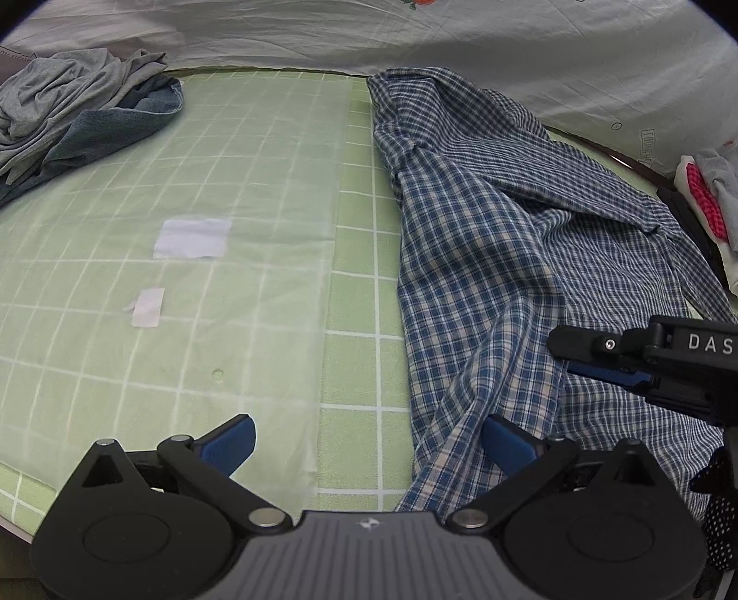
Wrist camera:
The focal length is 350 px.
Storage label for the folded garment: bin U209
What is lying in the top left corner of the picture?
It is a crumpled pile of grey and dark blue fabric.
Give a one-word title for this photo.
Laundry
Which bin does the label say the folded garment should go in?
The label says it should go in bin U209.
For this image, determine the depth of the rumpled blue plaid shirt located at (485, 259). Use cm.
20.2 centimeters, roughly.
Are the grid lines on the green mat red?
No, the grid lines on the green mat are white.
